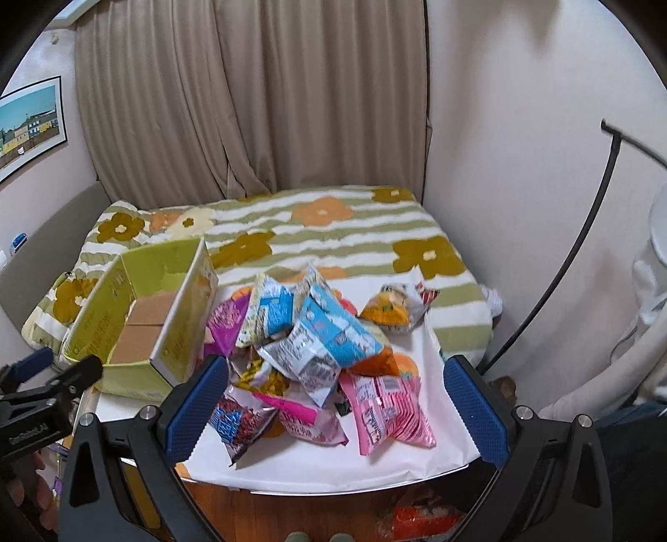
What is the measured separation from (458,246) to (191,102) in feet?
5.154

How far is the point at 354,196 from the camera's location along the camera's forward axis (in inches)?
48.99

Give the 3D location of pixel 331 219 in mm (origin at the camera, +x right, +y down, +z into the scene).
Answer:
(-11, -287, 1102)

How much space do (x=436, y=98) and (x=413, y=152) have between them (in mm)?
359

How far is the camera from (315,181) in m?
1.410

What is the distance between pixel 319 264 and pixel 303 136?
81.8 centimetres

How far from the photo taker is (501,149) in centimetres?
66.0

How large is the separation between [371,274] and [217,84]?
1225mm

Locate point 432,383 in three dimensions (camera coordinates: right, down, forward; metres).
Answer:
(0.144, 0.144, 0.332)

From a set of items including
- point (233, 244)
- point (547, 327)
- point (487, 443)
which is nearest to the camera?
point (487, 443)

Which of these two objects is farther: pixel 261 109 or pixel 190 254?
pixel 261 109

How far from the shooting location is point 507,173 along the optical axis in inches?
26.19

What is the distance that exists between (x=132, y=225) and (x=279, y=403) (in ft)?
4.514

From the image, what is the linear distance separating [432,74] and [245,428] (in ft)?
5.073

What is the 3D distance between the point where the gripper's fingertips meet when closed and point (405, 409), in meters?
0.201

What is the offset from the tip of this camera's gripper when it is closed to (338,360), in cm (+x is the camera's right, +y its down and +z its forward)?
(0.5, 5.2, 16.0)

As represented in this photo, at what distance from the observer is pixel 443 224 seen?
4.000 feet

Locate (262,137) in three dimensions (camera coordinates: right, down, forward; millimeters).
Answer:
(-386, -796, 1188)

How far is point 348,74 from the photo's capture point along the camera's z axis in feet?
3.312

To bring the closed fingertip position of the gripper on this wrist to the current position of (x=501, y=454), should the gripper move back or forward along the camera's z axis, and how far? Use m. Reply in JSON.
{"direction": "back", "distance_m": 0.072}

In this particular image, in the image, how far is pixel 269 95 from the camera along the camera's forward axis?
105.9 centimetres

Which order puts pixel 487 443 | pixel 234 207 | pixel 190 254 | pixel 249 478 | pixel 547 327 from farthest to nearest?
pixel 234 207, pixel 547 327, pixel 190 254, pixel 249 478, pixel 487 443

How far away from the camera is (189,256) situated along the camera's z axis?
0.491m

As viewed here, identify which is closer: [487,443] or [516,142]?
[487,443]

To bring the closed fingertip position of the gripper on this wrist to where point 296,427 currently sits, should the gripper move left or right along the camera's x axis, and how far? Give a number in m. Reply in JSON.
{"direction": "left", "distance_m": 0.048}

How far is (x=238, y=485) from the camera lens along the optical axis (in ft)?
0.802

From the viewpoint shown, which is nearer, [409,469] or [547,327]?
[409,469]
